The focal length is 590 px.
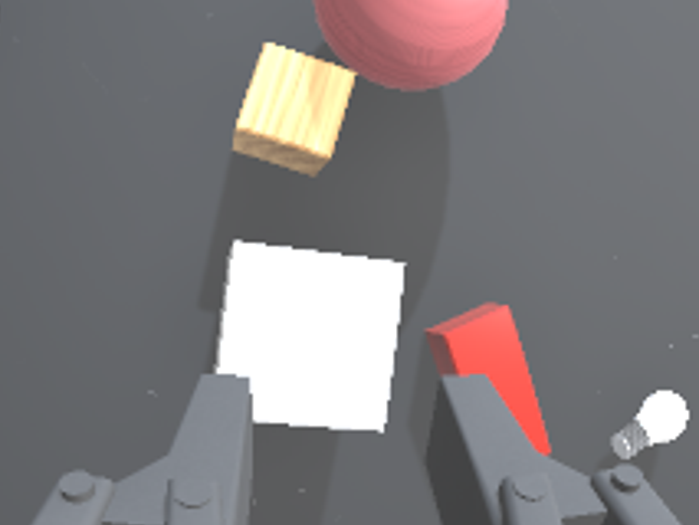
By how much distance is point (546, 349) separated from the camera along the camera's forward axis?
0.25 m

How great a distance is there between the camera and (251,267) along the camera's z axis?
0.17 m

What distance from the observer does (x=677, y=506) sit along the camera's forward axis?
0.892 ft

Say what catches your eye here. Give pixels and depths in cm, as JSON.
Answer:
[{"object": "bulb", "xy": [651, 424], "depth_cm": 24.6}, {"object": "block", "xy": [293, 109], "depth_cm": 19.8}, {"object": "cube", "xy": [310, 333], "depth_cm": 17.7}]

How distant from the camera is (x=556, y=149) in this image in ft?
0.85

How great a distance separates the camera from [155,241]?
8.58 inches

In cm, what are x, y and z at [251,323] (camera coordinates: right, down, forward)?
(-2.9, 1.8, 17.3)

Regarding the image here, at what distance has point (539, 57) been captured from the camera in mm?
261

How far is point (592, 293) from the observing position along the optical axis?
0.856ft

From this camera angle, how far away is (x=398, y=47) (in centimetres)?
18.7
